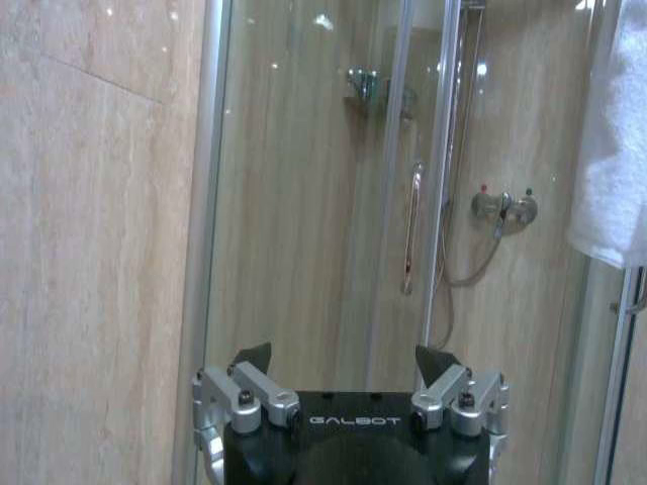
> Give me the range from the camera to the surface at [579, 289].
42.6 inches
> what is distance of the surface at [212, 45] to the camera
24.7 inches
> Quick one: the surface at [123, 391] or the surface at [494, 347], which is farther out from the camera?
The surface at [494, 347]
> Please tell me the depth of the surface at [448, 314] as seen from the camera.
50.2 inches
> Measure the straight-line distance from the surface at [494, 347] to the surface at [448, 314].
7.1 inches
> In this picture, how far from the camera is the surface at [565, 184]?
43.6 inches
> What's the camera depth reading for the surface at [14, 455]?
17.3 inches
